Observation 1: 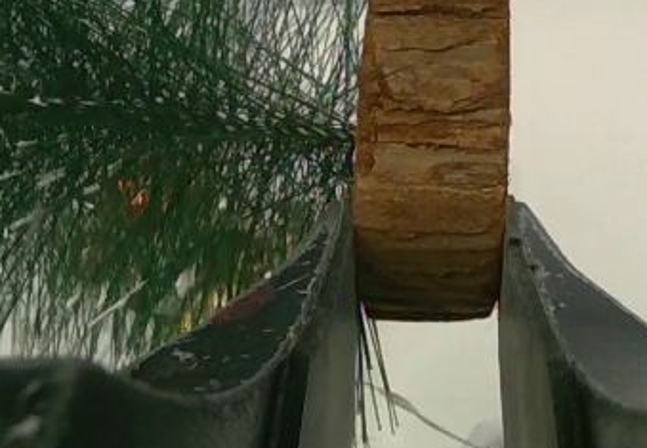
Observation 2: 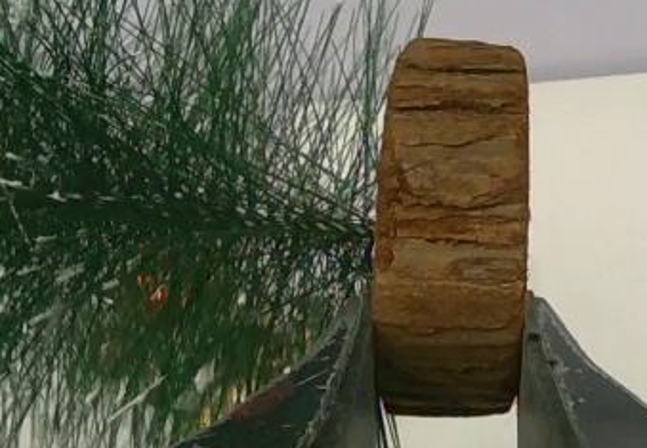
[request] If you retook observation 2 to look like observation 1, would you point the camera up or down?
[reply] Down.
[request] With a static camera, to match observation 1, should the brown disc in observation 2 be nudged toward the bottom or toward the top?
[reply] Toward the top.
